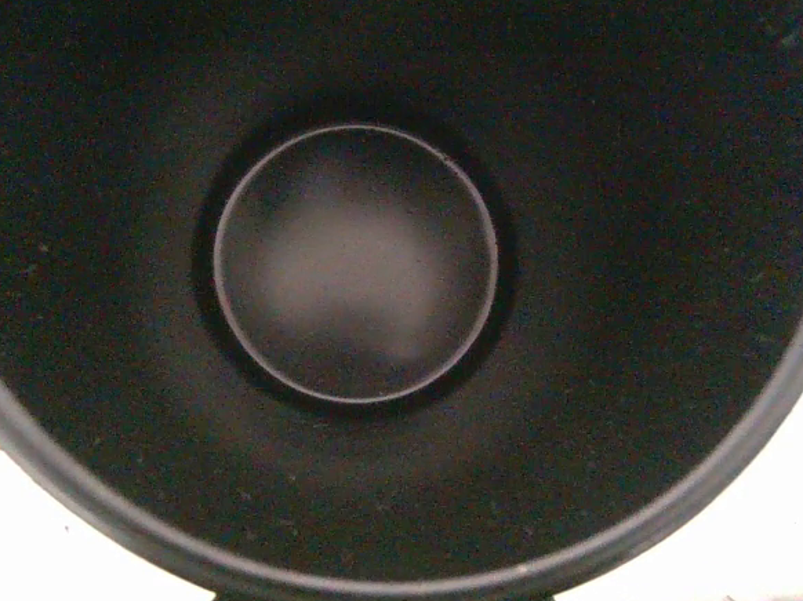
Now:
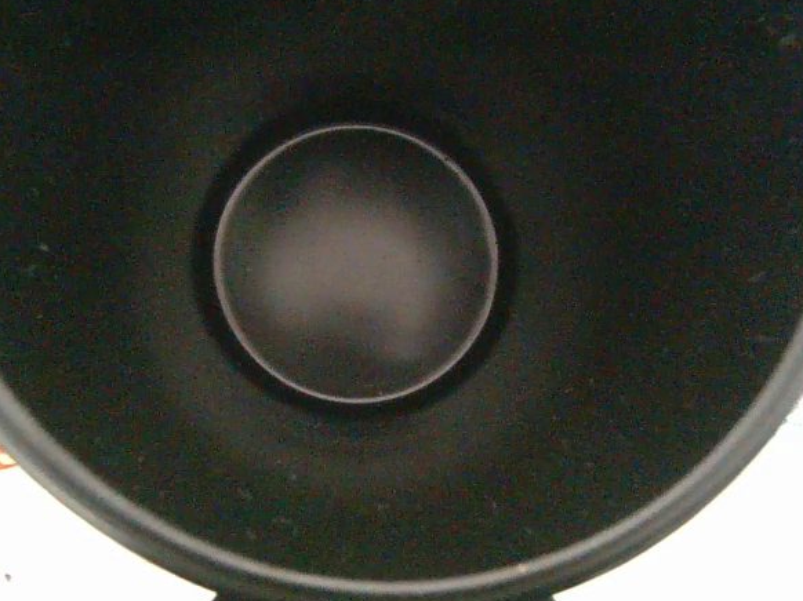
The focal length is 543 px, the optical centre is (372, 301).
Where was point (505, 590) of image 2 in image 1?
on the gripper
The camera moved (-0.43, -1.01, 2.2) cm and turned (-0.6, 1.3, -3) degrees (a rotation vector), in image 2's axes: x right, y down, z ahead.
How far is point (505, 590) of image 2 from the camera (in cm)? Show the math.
Match in image 1: it moves with the camera, so can't triangulate
Depth ≈ 4.8 cm
